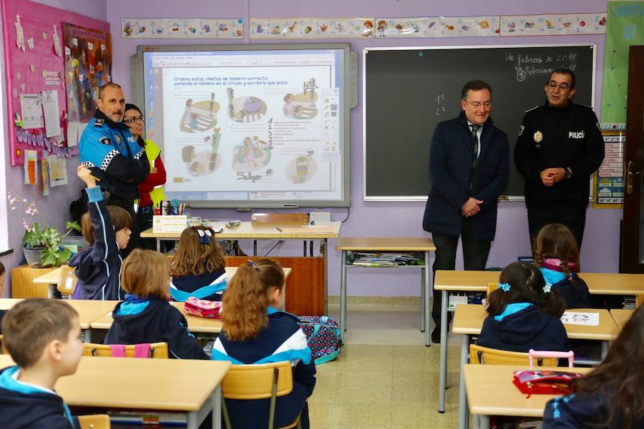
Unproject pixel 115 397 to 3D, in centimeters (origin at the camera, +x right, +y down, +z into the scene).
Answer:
(-62, 55, 234)

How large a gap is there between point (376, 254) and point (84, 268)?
2.18m

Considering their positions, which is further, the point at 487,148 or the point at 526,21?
the point at 526,21

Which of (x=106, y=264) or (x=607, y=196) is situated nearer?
(x=106, y=264)

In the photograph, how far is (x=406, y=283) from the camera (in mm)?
6523

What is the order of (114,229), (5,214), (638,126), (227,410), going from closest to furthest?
(227,410)
(114,229)
(5,214)
(638,126)

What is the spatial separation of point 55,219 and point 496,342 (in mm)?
3608

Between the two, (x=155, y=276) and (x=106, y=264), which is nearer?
(x=155, y=276)

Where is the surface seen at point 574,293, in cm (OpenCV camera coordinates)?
(121, 38, 371)

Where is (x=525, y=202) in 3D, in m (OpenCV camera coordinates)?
(1.53, -0.09, 5.83)

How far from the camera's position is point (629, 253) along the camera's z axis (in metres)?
6.03

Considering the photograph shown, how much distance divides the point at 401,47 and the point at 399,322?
218cm

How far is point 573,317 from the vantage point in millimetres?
3461

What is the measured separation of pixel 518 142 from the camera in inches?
220

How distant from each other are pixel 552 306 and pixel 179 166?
13.0ft

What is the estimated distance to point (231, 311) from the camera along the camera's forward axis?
9.35 feet

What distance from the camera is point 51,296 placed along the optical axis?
4391 mm

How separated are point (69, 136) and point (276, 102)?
1665mm

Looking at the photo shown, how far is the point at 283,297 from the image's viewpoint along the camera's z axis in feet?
10.2

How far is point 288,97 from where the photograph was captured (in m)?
6.32

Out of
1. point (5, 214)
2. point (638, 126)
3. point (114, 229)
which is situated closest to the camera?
point (114, 229)

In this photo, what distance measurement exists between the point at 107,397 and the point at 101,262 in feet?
5.30

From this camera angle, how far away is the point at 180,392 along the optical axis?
7.81 ft
